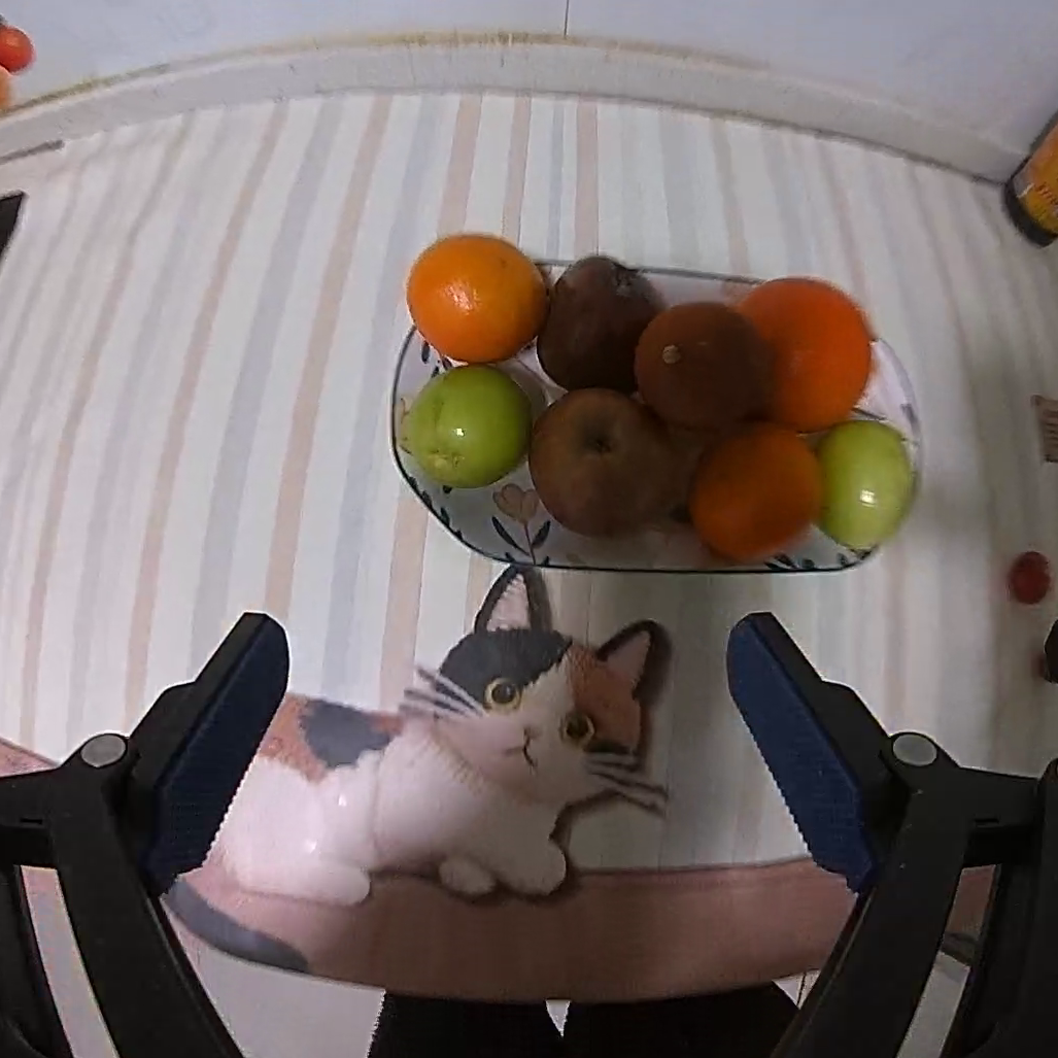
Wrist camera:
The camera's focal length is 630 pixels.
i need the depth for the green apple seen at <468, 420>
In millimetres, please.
263

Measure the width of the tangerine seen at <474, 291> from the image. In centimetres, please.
6.2

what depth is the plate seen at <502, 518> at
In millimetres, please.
297

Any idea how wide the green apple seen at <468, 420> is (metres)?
0.055

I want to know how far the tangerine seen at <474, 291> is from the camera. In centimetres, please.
26.7

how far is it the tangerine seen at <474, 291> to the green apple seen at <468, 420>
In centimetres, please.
5.6

